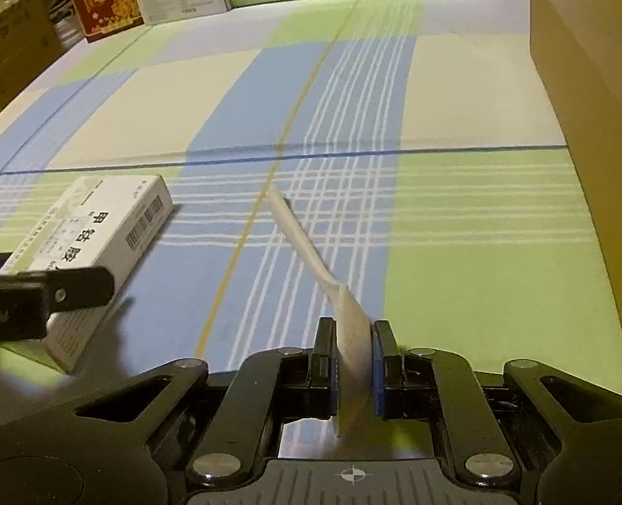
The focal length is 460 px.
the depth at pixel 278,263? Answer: It's 222 mm away.
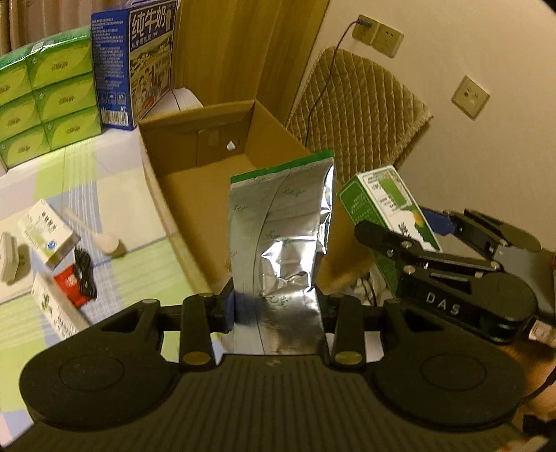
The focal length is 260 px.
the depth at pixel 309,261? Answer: It's 114 mm away.
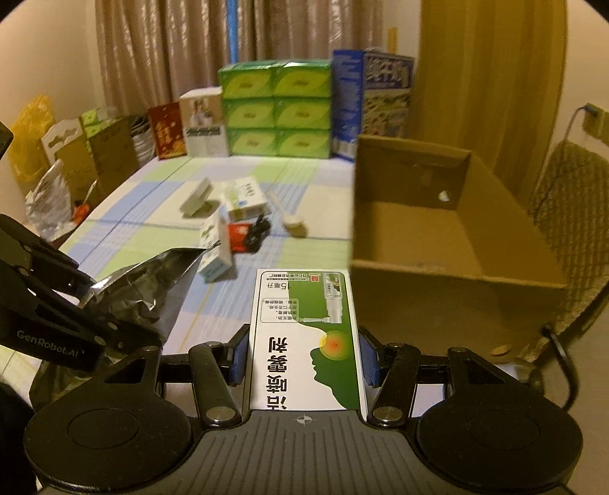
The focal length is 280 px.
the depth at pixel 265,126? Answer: It's 640 mm away.
